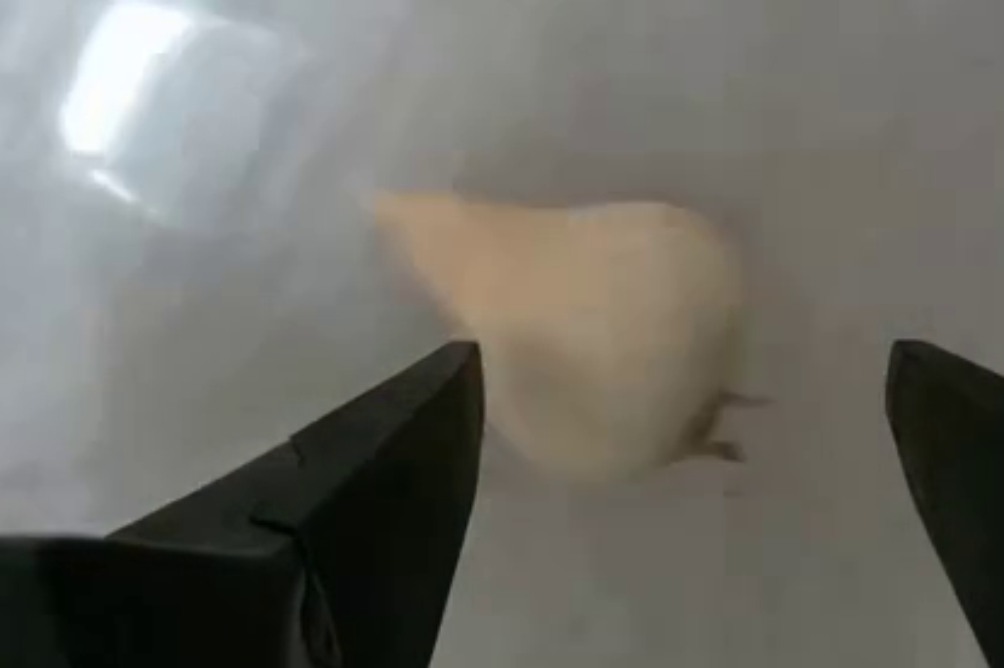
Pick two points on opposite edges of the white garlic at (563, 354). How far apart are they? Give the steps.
Physical size ≈ 4.9 cm
Edge pixels: (563, 206), (563, 478)
Size in pixels = 478 - 206 = 272 px
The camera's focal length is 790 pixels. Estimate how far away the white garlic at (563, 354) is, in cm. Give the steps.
Depth = focal length * physical size / size in pixels = 790 * 4.9 / 272 = 14.2 cm
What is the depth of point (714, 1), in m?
0.158
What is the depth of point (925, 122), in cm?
17.6
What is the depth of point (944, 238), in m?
0.181
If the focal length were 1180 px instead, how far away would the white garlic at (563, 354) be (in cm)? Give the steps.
Depth = focal length * physical size / size in pixels = 1180 * 4.9 / 272 = 21.3 cm
